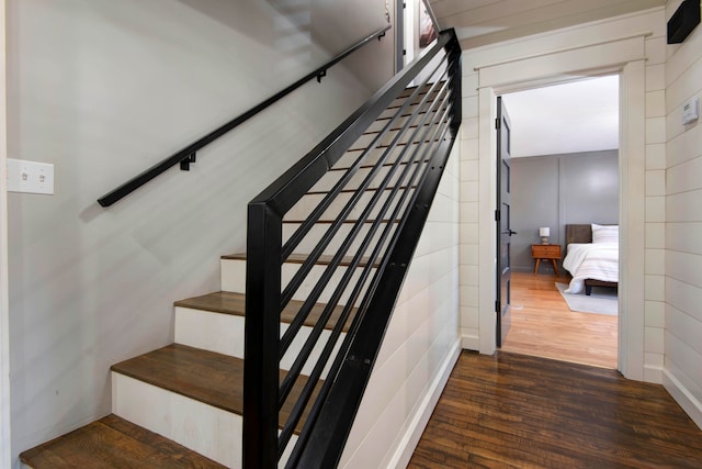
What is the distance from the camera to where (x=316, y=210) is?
798 millimetres

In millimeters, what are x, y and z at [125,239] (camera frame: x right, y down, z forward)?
(-1012, 25, 1471)

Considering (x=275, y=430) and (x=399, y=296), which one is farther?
(x=399, y=296)

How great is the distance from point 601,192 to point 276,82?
7092 millimetres

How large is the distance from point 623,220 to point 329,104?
2.47 meters

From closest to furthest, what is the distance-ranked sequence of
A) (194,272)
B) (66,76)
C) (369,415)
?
1. (369,415)
2. (66,76)
3. (194,272)

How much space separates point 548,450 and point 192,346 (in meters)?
1.75

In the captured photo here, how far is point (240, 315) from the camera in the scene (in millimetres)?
1433

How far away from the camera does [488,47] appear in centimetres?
257

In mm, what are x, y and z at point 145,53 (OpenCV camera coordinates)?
(-968, -852, 1543)

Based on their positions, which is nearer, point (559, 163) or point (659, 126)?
point (659, 126)

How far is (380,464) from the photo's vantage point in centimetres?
118

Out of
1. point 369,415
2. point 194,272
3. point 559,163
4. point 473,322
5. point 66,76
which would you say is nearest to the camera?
point 369,415

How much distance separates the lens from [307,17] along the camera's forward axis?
271 cm

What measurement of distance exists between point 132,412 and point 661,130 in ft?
10.7

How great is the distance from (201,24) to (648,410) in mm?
3267

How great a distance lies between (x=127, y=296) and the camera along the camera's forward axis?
1.48 metres

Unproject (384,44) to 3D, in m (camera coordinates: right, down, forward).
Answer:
(0.41, -2.33, 4.02)

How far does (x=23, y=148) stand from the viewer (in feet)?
3.82

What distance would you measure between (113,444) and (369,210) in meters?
1.25

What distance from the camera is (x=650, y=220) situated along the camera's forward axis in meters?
2.11

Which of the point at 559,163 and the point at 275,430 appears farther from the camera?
the point at 559,163

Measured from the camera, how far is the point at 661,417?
5.72ft
